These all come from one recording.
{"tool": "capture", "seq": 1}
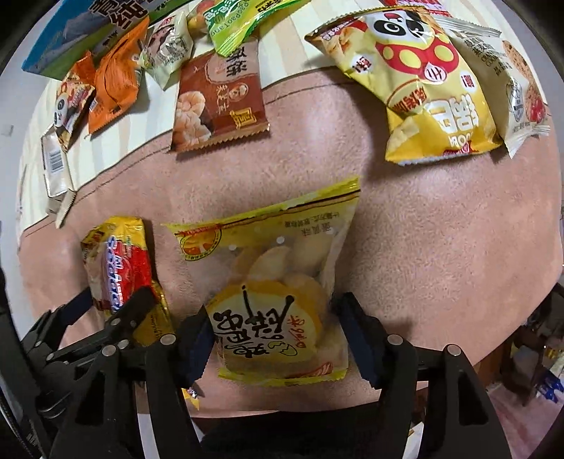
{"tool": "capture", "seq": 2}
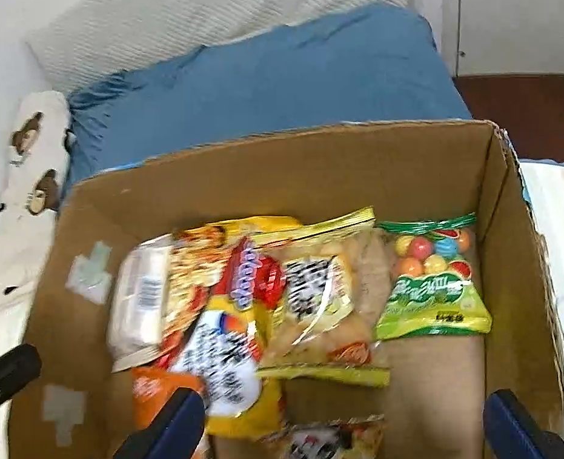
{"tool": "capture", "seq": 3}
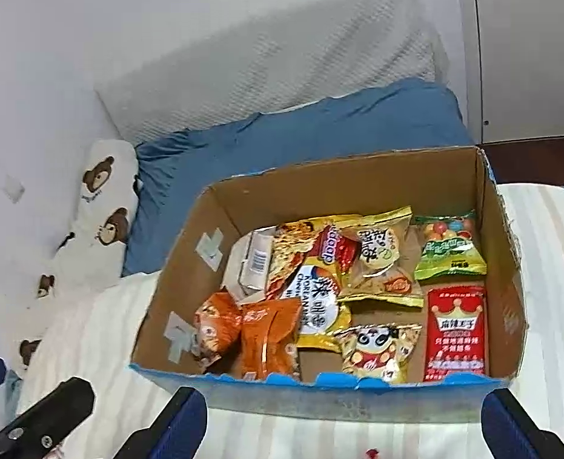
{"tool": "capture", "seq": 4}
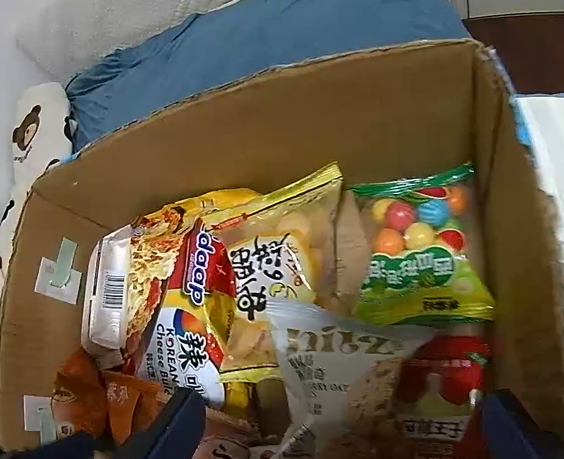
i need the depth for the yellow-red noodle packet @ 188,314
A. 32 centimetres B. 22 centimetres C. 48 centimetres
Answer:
B
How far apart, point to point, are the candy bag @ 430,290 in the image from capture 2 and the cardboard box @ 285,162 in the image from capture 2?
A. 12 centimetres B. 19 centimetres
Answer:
A
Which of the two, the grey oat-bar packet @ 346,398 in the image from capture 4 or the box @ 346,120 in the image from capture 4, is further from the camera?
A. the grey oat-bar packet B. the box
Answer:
B
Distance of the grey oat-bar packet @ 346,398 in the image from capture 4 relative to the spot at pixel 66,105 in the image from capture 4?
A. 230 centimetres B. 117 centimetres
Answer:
B
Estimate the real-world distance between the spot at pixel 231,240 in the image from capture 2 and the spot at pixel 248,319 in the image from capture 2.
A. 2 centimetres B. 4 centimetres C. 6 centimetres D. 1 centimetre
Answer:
C
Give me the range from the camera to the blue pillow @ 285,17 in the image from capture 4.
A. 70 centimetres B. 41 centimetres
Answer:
A
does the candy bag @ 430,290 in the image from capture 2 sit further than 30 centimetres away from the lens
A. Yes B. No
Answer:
B
